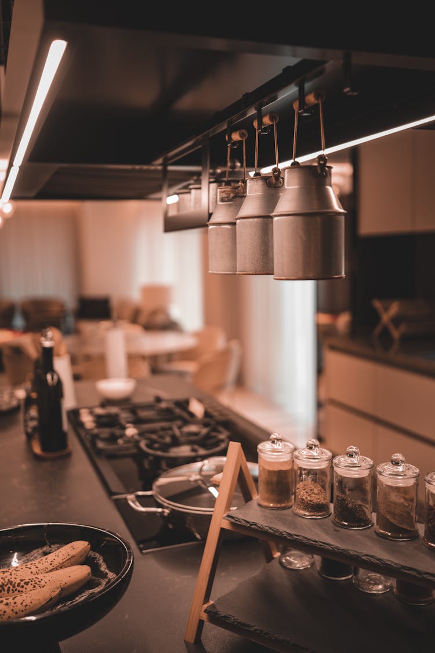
Planning a pinch grasp on the dark glass bottle located at (50, 400): how wide is it? Reply in plain English.
=> About 0.2 feet across.
What does the glass jar with lid located at (397, 499) measure across? Reply in plain English.
=> I'd say 0.2 feet.
Tell me which of the dark glass bottle located at (50, 400) and the glass jar with lid located at (397, 499) sits nearer to the lens. Reply in plain English.
=> The glass jar with lid is nearer the lens.
Looking at this picture, how long is the glass jar with lid located at (397, 499)? Reply in plain English.
=> Roughly 0.4 feet at its longest.
How about the spice jar located at (352, 490), does it exceed 0.1 feet across? (yes/no)
=> yes
How long is the dark glass bottle located at (50, 400)? Reply in plain English.
=> Looks like 0.9 feet.
dist the dark glass bottle located at (50, 400) to the spice jar located at (352, 490)? Reply in plain English.
=> Around 3.3 feet, point to point.
